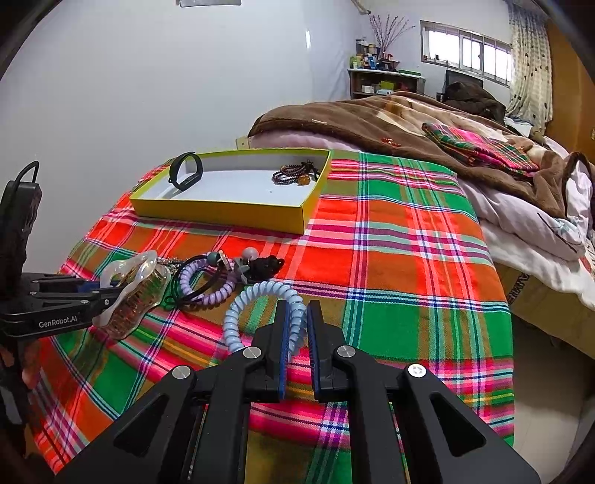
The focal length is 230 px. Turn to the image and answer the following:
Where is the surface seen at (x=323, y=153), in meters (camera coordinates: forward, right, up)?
(0.303, 0.039, 0.137)

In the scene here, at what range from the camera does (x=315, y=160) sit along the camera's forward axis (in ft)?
1.018

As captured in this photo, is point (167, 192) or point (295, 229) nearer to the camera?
point (295, 229)

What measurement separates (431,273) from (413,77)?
7.426 feet

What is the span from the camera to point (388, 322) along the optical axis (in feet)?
0.488

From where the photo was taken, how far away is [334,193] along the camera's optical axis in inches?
10.86

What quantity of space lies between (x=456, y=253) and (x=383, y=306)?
102mm

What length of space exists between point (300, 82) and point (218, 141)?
825mm

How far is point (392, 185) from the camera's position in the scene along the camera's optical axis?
10.92 inches

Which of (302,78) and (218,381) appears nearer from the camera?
(218,381)

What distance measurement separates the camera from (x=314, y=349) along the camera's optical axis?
8.3 centimetres

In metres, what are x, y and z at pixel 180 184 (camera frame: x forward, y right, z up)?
(0.321, -0.183, 0.103)

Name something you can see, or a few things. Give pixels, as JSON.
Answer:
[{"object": "purple coil tie", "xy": [208, 283]}, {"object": "pale blue coil tie", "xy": [260, 298]}]

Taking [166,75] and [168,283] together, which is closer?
[168,283]

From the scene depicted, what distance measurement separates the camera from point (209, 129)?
1021 mm

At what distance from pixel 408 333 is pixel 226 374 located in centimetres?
12.8

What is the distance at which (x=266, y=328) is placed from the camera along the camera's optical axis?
9.6 cm

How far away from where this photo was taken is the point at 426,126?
581 mm
